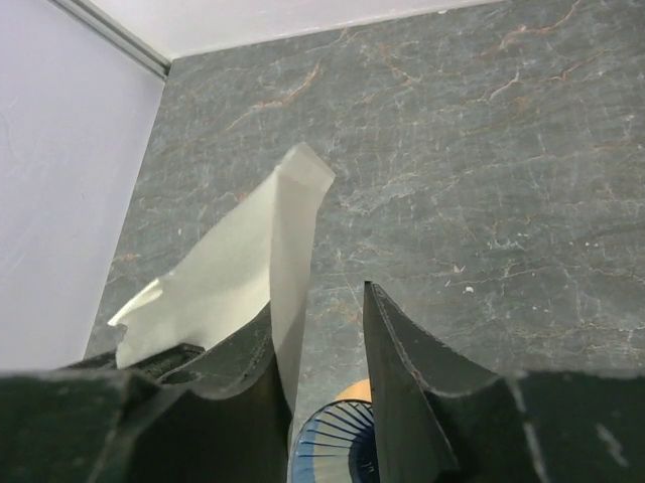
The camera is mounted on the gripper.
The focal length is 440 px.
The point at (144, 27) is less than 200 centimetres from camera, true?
Yes.
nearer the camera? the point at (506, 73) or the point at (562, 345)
The point at (562, 345).
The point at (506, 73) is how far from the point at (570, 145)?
11.6 centimetres.
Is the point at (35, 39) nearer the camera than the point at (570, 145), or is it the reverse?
The point at (570, 145).
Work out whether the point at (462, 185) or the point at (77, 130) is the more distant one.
The point at (77, 130).
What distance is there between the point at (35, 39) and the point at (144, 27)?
16.9 centimetres.
